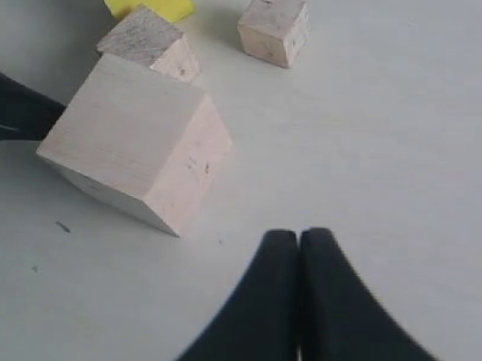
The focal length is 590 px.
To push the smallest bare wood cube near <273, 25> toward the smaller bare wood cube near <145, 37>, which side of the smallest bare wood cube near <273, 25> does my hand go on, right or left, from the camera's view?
Right.
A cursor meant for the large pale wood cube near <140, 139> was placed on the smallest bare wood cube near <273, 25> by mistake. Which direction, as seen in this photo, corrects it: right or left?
Left.
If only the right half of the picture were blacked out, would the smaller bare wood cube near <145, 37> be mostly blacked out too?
No.
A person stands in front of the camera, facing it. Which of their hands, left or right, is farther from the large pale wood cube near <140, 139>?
Left.
